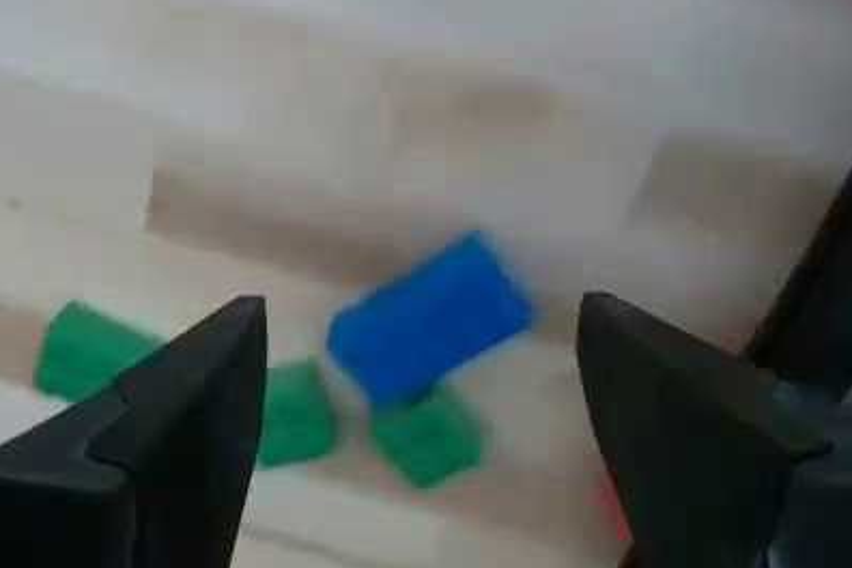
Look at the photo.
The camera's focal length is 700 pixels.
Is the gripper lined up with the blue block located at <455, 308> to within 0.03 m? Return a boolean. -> false
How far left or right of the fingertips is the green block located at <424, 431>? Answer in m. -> right 0.017 m
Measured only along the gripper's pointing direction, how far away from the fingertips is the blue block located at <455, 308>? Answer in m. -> 0.104 m
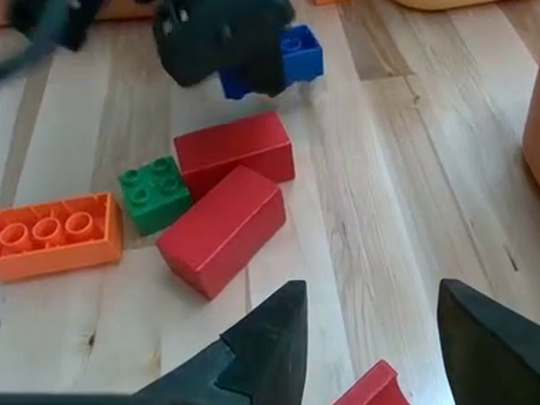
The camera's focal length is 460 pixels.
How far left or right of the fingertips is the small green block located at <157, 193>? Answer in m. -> left 0.100 m
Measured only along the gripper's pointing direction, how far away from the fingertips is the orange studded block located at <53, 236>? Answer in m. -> 0.112 m
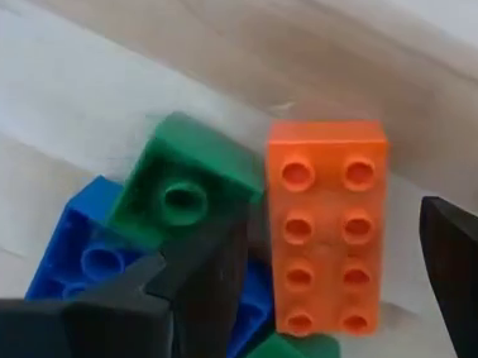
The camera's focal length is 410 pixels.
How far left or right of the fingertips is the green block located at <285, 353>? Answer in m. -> left 0.012 m
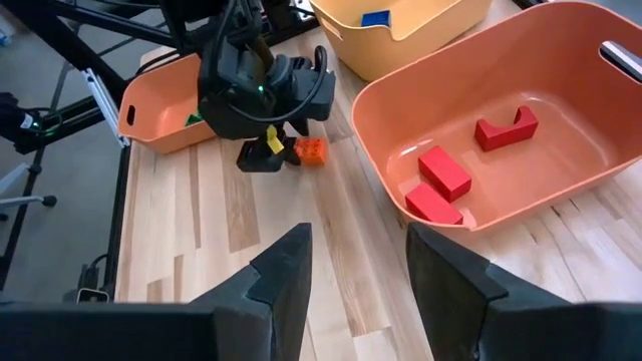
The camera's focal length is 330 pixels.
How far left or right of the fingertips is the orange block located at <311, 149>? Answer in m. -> left 0.029 m
